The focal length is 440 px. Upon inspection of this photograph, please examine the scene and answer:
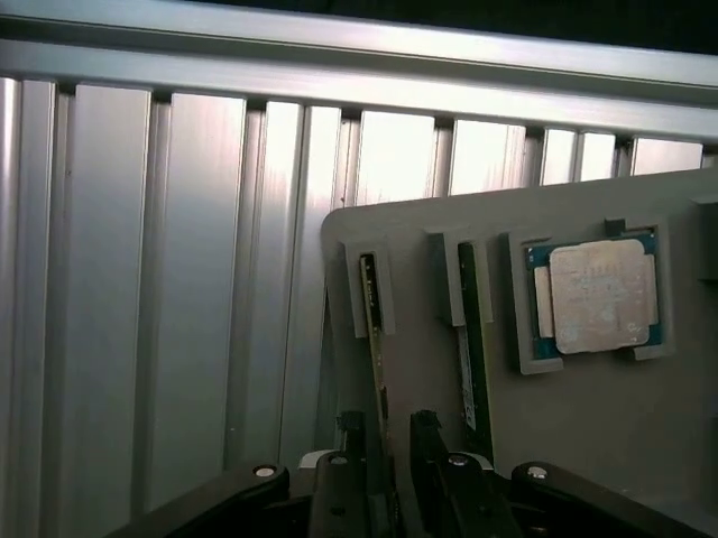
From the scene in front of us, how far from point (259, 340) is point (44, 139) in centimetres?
12.4

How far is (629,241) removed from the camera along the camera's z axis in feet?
0.565

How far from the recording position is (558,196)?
0.608 ft

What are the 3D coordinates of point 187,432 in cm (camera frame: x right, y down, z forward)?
(-7.4, 6.9, 19.2)

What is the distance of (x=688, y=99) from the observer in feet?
0.632

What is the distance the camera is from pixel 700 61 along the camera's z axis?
190mm

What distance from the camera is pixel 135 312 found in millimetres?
189

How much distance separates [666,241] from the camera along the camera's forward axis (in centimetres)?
17.5

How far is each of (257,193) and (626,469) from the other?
0.202 m

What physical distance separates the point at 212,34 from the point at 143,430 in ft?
0.563

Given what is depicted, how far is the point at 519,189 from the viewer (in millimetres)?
185

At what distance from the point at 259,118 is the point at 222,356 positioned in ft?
0.343

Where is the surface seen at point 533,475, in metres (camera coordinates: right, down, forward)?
(0.038, 0.044, 0.096)

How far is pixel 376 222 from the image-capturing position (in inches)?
7.23

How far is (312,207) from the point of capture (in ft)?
0.619

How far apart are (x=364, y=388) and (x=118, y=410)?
4.23 inches

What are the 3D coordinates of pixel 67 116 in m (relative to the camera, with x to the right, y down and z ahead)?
(-0.123, -0.068, 0.186)

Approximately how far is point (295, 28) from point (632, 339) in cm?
18.7
